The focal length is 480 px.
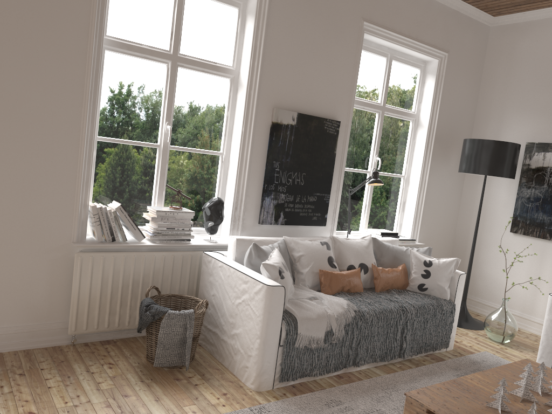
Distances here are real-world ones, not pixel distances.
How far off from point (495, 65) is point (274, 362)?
4033 millimetres

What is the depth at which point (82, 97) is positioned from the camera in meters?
2.90

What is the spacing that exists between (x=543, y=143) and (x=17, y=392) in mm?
4695

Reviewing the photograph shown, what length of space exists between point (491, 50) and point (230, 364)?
167 inches

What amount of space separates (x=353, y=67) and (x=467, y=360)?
100 inches

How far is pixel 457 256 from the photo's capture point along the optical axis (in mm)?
5311

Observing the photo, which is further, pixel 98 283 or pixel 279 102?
pixel 279 102

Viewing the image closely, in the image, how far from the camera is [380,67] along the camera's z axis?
457 centimetres

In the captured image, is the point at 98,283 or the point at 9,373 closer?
the point at 9,373

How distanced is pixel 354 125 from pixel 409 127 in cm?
78

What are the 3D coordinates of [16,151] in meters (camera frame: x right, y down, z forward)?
(-1.49, -0.32, 2.74)

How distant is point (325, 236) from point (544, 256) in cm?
229

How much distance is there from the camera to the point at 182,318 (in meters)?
2.84

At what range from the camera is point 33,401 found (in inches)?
93.6

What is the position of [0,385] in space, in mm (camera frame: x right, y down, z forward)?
(-1430, 928, 2483)

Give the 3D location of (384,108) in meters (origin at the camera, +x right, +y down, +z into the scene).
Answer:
(1.05, -0.95, 4.64)

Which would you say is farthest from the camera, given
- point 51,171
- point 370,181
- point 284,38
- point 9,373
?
point 370,181

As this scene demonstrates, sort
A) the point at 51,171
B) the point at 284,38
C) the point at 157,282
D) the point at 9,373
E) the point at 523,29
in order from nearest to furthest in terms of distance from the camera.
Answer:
1. the point at 9,373
2. the point at 51,171
3. the point at 157,282
4. the point at 284,38
5. the point at 523,29

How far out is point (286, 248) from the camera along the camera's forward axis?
342cm

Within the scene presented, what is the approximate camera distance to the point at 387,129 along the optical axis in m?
4.76

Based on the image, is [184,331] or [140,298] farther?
[140,298]

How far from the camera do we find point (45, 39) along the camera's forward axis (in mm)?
2735

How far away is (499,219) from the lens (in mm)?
4935
